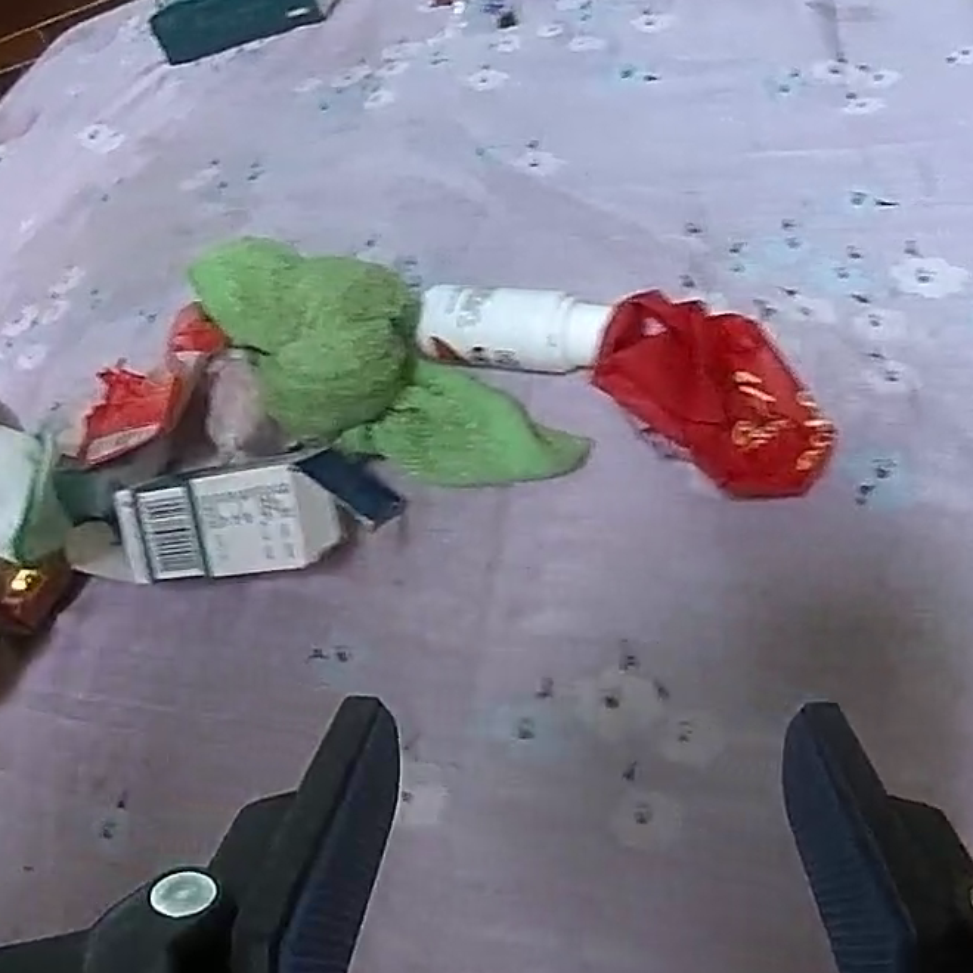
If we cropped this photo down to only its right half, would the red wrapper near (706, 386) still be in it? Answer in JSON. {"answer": "yes"}
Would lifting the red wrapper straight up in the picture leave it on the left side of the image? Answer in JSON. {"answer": "no"}
